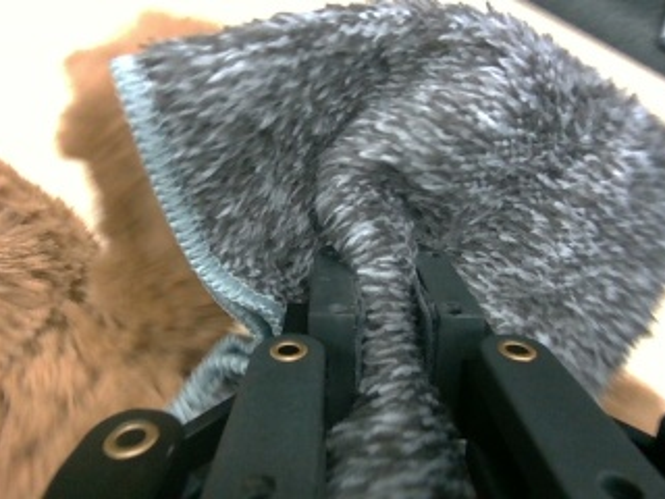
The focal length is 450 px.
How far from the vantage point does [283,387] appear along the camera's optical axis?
0.060 metres

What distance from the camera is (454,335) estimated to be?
0.073 m

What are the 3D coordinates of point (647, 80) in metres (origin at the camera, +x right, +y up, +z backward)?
(0.224, 0.120, -0.315)

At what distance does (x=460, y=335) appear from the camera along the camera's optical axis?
0.073m

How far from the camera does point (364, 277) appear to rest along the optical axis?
0.086 m

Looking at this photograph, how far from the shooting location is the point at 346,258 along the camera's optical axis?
8.9 cm

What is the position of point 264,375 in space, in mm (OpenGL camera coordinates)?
(-9, -17, -63)

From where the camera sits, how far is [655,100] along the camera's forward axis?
309 mm

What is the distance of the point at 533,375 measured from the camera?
0.207 feet

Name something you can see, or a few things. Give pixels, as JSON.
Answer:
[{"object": "grey fleecy cloth", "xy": [481, 156]}]

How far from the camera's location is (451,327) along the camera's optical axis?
72 mm
